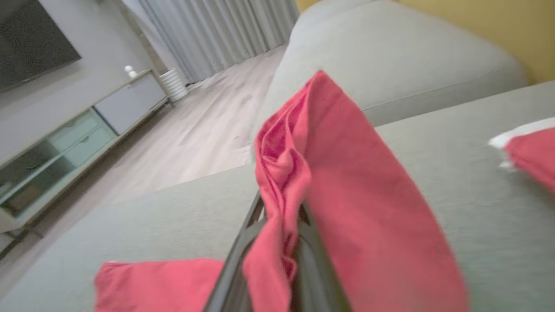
Is the distance from the camera to pixel [112, 124] smaller than the distance from the camera to pixel [191, 110]?
[A] Yes
[B] No
-> [A] Yes
Range to pixel [74, 259]?
[A] 17.4 cm
[B] 37.1 cm
[C] 8.2 cm
-> [B] 37.1 cm
Depth to pixel [492, 151], please.
[A] 6.6 cm
[B] 12.0 cm
[C] 3.6 cm
[D] 21.8 cm
-> [D] 21.8 cm
Checking: how far is pixel [233, 76] from my camera right now?
[A] 2683.6 cm
[B] 624.6 cm
[C] 301.3 cm
[D] 1294.6 cm
-> [C] 301.3 cm
Depth reading at pixel [489, 252]?
[A] 15.0 cm
[B] 25.4 cm
[C] 5.2 cm
[D] 8.8 cm
-> [A] 15.0 cm
Where along the depth axis is pixel [430, 14], counting from the camera?
[A] 179.3 cm
[B] 84.2 cm
-> [B] 84.2 cm
